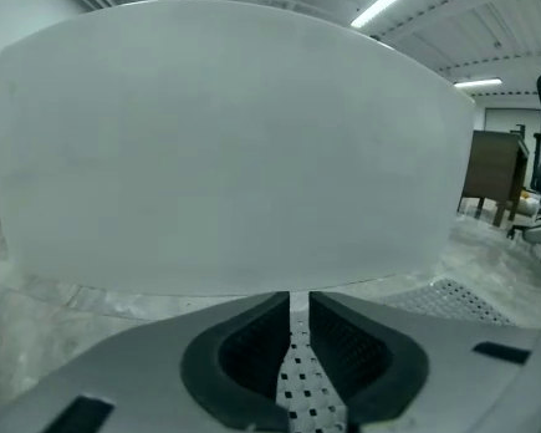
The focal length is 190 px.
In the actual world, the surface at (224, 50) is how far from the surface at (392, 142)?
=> About 364 mm, straight-line.
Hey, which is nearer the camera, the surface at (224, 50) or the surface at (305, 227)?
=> The surface at (224, 50), it seems.
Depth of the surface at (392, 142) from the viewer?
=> It's 324 mm away.
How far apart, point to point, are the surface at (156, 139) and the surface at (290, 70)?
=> That's roughly 244 mm.
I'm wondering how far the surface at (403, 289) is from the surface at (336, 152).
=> Around 421 mm, point to point.
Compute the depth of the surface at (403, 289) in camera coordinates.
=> About 426 mm.
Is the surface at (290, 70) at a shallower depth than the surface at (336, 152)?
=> Yes
